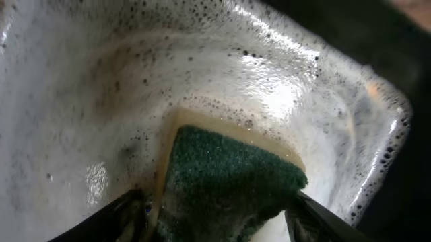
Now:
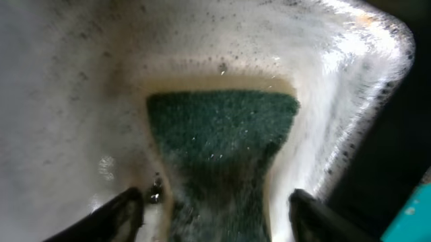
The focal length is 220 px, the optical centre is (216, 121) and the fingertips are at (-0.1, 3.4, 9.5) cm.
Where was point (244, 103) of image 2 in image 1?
[264, 163]
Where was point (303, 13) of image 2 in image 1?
[319, 85]
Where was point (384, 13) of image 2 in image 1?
[392, 87]
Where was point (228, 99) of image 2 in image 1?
[253, 154]
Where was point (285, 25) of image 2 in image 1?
[306, 97]
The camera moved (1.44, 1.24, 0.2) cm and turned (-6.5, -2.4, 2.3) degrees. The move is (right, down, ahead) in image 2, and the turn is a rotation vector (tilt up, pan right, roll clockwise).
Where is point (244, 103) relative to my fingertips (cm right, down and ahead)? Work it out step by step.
In image 1: (264, 163)
Lens distortion: small
Corrected for the turn = (264, 163) rotated by (6.5, 2.4, -2.3) degrees = (274, 136)
Shift in y = 136 - 103 = 33 px
Pixels from centre = 136 - 121 = 15 px
Depth = (focal length · move down - pixels from centre · move ahead) / shift = (220 · 1.24 - 15 · 0.2) / 33 = (272.8 - 3) / 33 = 269.8 / 33 = 8.2 cm
Right of the camera = (x - centre x) · depth / focal length = (244 - 216) · 8.2 / 220 = 1.0 cm
Down from the camera = (y - centre y) · depth / focal length = (103 - 121) · 8.2 / 220 = -0.7 cm
From the fingertips = (right, down, depth) - fingertips = (1.0, -0.7, 8.2) - (-0.1, 3.4, 9.5) = (1.1, -4.1, -1.3) cm
Between the fingers? no
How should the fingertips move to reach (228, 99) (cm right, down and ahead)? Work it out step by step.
In image 1: (253, 154)
Lens distortion: small
Corrected for the turn = (253, 154) rotated by (6.5, 2.4, -2.3) degrees = (263, 127)
Shift in x = 263 - 228 = 35 px
Pixels from centre = 263 - 216 = 47 px
Depth = (focal length · move right - pixels from centre · move ahead) / shift = (220 · 1.44 - 47 · 0.2) / 35 = (316.8 - 9.4) / 35 = 307.4 / 35 = 8.8 cm
Right of the camera = (x - centre x) · depth / focal length = (228 - 216) · 8.8 / 220 = 0.5 cm
Down from the camera = (y - centre y) · depth / focal length = (99 - 121) · 8.8 / 220 = -0.9 cm
From the fingertips = (right, down, depth) - fingertips = (0.5, -0.9, 8.8) - (-0.1, 3.4, 9.5) = (0.6, -4.3, -0.7) cm
Between the fingers? no
